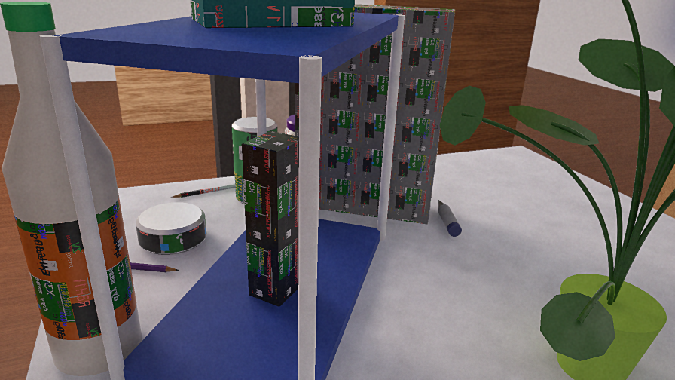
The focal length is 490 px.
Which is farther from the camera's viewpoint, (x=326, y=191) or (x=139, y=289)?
(x=326, y=191)

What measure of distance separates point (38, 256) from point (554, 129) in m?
0.43

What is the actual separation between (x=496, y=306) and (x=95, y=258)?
1.314 ft

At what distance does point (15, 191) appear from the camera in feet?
1.17

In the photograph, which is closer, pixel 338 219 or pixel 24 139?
pixel 24 139

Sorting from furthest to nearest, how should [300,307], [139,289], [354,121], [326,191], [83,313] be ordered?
[326,191], [354,121], [139,289], [83,313], [300,307]

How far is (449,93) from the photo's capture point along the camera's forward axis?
8.438 feet

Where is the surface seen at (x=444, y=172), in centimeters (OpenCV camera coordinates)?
(19.4, -3.2, 88.8)

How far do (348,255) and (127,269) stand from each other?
0.26 metres

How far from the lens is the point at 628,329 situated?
1.283 feet

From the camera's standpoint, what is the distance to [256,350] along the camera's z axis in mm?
438

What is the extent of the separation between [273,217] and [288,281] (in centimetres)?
8.2

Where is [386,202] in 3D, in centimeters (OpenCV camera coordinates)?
(6.3, 1.6, 63.2)

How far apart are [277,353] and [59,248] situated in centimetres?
19.9

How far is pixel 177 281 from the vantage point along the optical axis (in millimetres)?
554

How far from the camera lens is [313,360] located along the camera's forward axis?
34.7 cm

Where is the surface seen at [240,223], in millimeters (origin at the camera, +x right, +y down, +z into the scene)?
(-136, 47, 684)

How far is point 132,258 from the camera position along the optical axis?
1.951ft

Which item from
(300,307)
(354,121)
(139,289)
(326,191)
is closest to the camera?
(300,307)

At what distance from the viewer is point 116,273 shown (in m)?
0.41

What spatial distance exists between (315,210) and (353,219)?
412 mm

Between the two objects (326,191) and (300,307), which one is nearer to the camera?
(300,307)

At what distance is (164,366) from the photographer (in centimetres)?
41.7
